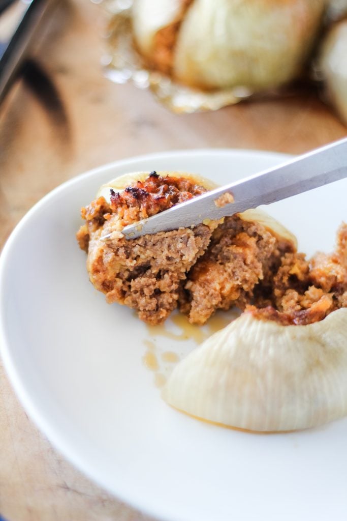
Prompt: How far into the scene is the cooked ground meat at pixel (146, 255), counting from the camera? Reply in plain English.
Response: The depth is 30.2 centimeters.

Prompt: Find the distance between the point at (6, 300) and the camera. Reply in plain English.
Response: Approximately 29.4 centimeters.

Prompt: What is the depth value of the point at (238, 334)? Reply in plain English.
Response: Somewhere near 27.9 centimeters.

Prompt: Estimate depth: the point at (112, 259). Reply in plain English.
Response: The camera is 30.0 centimeters from the point at (112, 259).

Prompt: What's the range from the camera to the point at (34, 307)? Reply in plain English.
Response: Roughly 30.2 centimeters.

